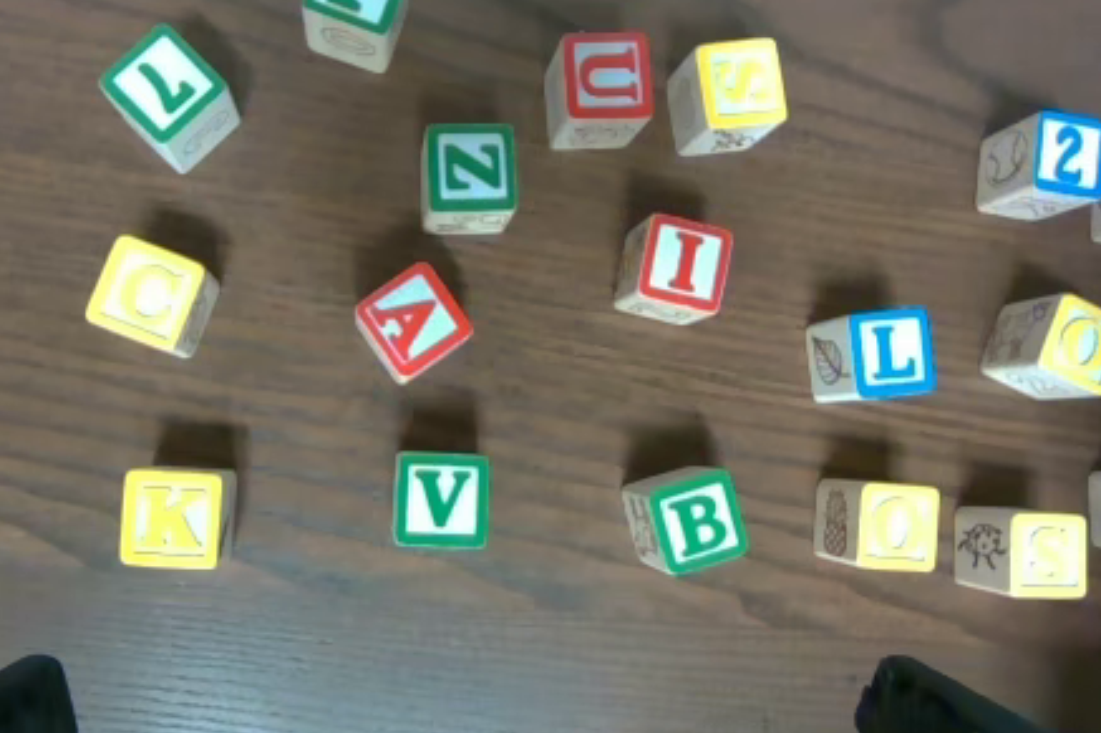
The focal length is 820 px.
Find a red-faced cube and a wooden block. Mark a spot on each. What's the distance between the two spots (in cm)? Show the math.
Red-faced cube: pixel (411, 318), depth ≈ 26.8 cm
Wooden block: pixel (154, 298), depth ≈ 25.8 cm
Difference across the image ≈ 8.1 cm
Depth difference = 26.8 − 25.8 = 1.0 cm
Total distance = √(difference across the image² + depth difference²) = √(8.1² + 1.0²) = 8.2 cm
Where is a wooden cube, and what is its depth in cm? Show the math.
Location: (724, 86)
Opposite edges: (669, 105), (781, 89)
Span in the image = √((781 − 669)² + (105 − 89)²) = 113 px
True span ≈ 3.9 cm
Depth = focal length × true span / span in the image = 820 × 3.9 / 113 = 28.3 cm
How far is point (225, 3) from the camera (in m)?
0.294
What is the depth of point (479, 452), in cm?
29.9
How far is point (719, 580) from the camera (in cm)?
30.8
